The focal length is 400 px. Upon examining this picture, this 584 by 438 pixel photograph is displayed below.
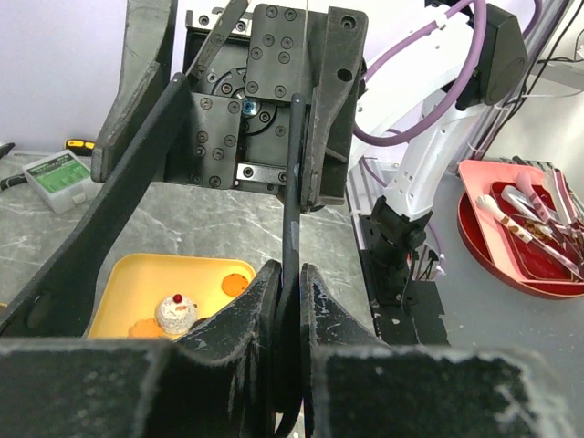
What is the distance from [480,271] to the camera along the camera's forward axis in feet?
2.362

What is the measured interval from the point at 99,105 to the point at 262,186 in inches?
28.47

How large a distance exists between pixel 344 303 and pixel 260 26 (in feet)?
1.739

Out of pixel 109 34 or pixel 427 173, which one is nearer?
pixel 427 173

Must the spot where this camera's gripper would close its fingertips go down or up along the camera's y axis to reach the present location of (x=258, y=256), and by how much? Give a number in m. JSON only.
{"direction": "down", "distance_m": 0.047}

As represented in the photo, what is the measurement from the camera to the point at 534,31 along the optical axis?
67.8cm

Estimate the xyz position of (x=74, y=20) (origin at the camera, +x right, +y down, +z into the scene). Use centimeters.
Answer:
(-35.7, -32.7, 66.0)

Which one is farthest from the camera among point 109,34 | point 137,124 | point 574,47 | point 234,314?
point 574,47

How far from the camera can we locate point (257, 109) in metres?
0.177

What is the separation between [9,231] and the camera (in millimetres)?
658

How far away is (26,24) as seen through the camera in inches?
26.05

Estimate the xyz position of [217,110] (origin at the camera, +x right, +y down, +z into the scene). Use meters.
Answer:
(-0.032, -0.047, 0.171)

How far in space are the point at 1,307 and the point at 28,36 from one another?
491 millimetres

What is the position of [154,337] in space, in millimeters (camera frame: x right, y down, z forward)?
(-191, 165, 556)

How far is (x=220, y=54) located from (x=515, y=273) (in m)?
0.704

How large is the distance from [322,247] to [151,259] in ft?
0.957

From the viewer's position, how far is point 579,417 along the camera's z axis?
1.811 feet

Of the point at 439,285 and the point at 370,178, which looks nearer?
the point at 439,285

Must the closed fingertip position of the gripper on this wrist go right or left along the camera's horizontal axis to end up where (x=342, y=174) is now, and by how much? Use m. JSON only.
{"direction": "right", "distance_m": 0.022}

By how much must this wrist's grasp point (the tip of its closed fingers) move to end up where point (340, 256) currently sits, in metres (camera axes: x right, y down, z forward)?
(0.088, 0.050, 0.557)

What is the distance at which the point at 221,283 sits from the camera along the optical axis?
2.085 ft

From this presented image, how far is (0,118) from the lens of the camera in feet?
2.570

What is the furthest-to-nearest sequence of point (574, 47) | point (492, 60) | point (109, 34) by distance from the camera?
point (574, 47)
point (109, 34)
point (492, 60)

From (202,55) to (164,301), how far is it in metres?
0.464

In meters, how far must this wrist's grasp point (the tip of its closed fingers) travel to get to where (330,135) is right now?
0.059

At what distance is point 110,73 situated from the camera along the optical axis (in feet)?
2.394

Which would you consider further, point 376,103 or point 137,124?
point 376,103
